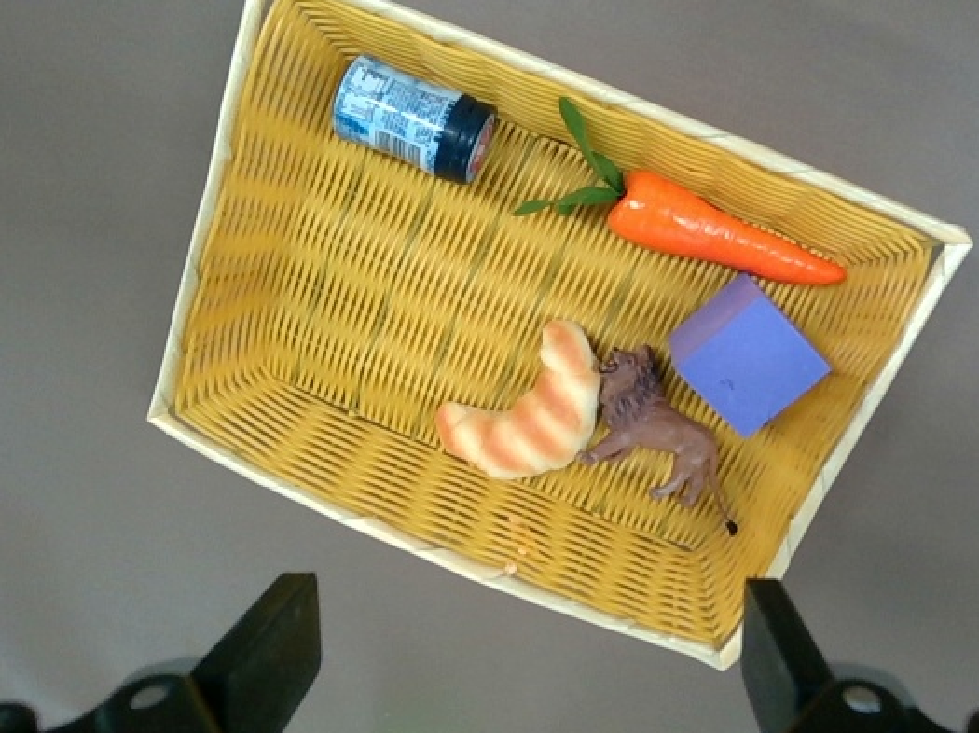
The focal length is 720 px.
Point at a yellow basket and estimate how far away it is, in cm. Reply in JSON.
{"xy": [228, 215], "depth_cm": 40.7}
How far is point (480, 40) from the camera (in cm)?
35.4
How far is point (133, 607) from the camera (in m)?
0.55
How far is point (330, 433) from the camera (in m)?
0.47
